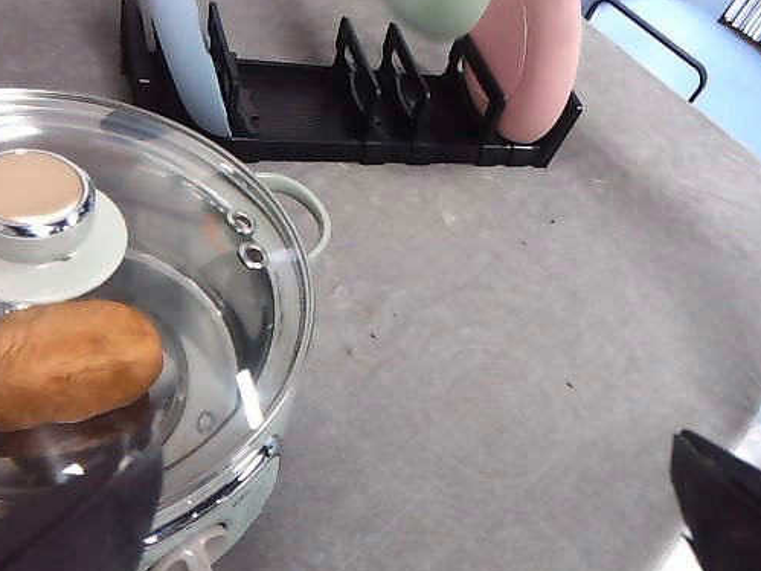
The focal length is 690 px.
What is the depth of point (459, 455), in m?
0.49
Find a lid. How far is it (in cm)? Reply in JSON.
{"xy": [214, 264], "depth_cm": 42.7}
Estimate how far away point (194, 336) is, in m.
0.44
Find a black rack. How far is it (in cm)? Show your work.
Position in the image: (339, 112)
Endpoints: (336, 160), (354, 30)
Size in pixels = √((354 - 336)² + (160 - 30)²) = 131 px
Actual size ≈ 12.0 cm
Distance = focal length × actual size / size in pixels = 690 × 12.0 / 131 = 63.2 cm
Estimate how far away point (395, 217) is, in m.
0.62
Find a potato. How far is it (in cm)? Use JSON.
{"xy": [64, 362], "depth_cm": 33.6}
